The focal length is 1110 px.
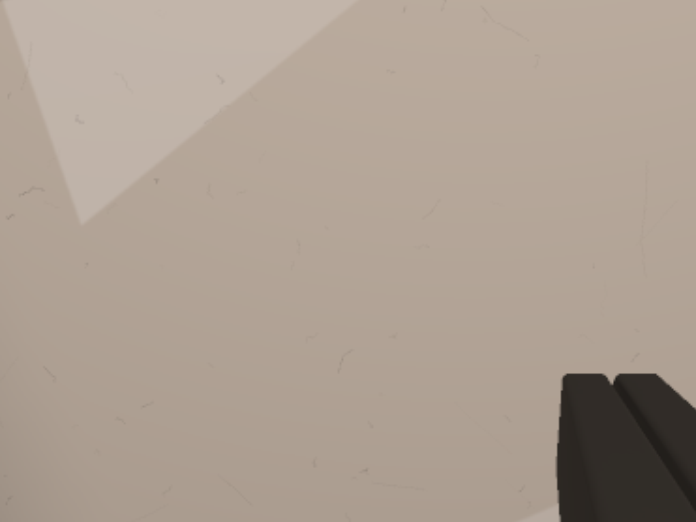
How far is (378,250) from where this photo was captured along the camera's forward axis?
0.243m

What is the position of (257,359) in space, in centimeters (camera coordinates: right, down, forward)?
(-2.0, 2.2, 25.1)

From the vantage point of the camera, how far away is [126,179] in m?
0.236

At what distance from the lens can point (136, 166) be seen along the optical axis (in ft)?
0.773

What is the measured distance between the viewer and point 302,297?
24.6 cm

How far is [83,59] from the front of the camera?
0.747 ft

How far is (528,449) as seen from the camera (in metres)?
0.260

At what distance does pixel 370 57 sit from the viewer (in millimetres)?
228

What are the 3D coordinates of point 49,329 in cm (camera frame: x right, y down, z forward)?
(-6.7, 1.5, 24.8)

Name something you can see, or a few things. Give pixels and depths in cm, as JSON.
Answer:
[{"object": "bin", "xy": [308, 220], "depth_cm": 24.0}]

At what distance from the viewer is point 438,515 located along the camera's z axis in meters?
0.266
